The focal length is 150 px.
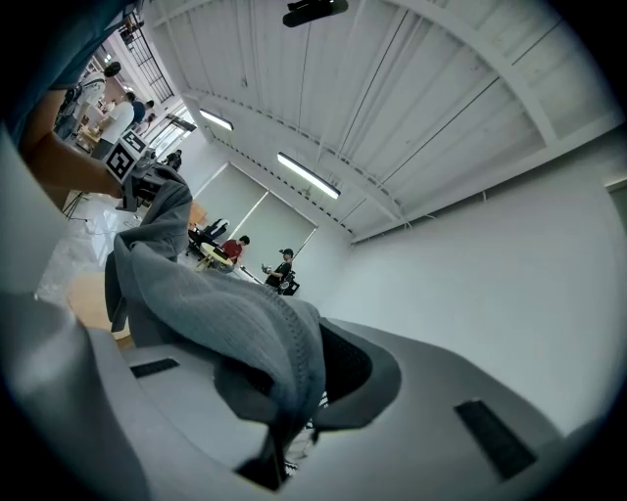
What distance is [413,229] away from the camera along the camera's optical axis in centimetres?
173.5

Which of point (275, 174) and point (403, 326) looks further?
point (275, 174)

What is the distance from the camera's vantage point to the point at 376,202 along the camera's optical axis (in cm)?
189.9

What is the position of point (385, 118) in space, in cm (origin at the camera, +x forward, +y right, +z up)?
(104.3, 67.2, 121.6)

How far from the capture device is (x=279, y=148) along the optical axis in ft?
8.096

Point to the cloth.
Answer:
(216,312)

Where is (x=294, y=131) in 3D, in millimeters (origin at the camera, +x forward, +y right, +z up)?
(1843, -288, 1723)

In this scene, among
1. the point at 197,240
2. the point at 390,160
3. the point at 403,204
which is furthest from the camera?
the point at 197,240

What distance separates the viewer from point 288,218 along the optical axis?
381.7cm

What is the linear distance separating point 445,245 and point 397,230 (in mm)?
1098

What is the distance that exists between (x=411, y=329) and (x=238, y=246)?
3428 millimetres

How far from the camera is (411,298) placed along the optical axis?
1.153 m

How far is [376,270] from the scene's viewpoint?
205.0 centimetres

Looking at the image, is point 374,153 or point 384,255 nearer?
point 374,153

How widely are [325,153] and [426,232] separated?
5.482ft

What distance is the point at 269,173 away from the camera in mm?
3752

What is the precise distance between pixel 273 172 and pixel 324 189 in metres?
2.179

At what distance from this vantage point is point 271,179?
3.748 m
